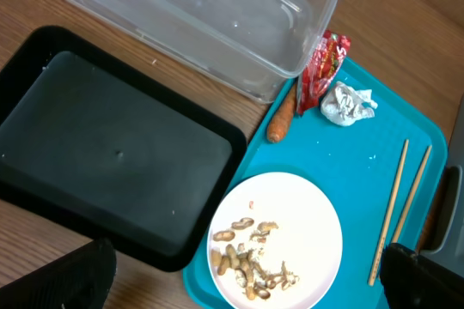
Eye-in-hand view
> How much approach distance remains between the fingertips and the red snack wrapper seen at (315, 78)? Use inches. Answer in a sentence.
The approach-axis offset between the TCP and the red snack wrapper seen at (315, 78) is 13.4 inches.
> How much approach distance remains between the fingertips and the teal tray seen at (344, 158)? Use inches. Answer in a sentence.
The approach-axis offset between the TCP and the teal tray seen at (344, 158) is 12.3 inches.
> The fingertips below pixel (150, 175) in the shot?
Yes.
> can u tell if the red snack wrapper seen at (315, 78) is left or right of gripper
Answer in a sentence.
Relative to my fingers, the red snack wrapper seen at (315, 78) is on my right.
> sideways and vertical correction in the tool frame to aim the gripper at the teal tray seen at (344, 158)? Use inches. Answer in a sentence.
Aligning the claw with the teal tray seen at (344, 158) in gripper coordinates takes 5.8 inches right and 4.7 inches down.
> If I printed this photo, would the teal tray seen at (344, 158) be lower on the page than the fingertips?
No.
